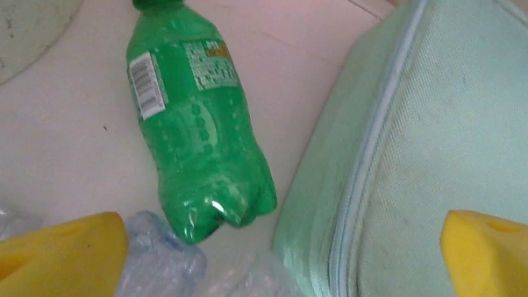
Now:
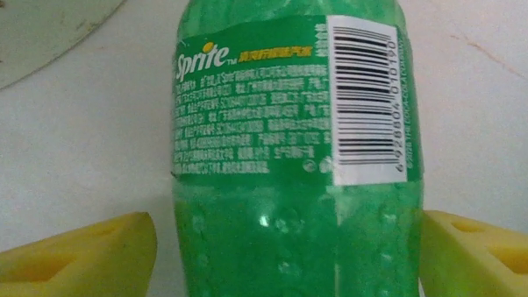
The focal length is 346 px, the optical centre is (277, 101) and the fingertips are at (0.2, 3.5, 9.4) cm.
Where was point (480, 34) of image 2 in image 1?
[268, 28]
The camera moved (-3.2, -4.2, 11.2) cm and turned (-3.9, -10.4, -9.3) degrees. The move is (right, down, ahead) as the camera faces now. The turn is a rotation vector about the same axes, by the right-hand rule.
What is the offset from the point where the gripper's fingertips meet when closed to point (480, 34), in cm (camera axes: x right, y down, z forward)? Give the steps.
In image 1: (268, 28)
Lens distortion: small
With the camera's turn undone = (268, 28) rotated by (3.9, 10.4, 9.3) degrees = (346, 6)
Parallax in x = 346 - 480 = -134 px
Pixels from centre = 346 - 277 = 69 px
Depth = (focal length · move right - pixels from centre · move ahead) / parallax = (346 · (-3.2) - 69 · 11.2) / (-134) = (-1107.2 - 772.8) / (-134) = -1880 / (-134) = 14.0 cm
Right of the camera = (x - centre x) · depth / focal length = (480 - 277) · 14.0 / 346 = 8.2 cm
Down from the camera = (y - centre y) · depth / focal length = (34 - 101) · 14.0 / 346 = -2.7 cm
From the fingertips = (right, down, depth) - fingertips = (8.2, -2.7, 14.0) - (0.2, 3.5, 9.4) = (8.0, -6.2, 4.6) cm
If I closed now, would that point be between the fingertips? no
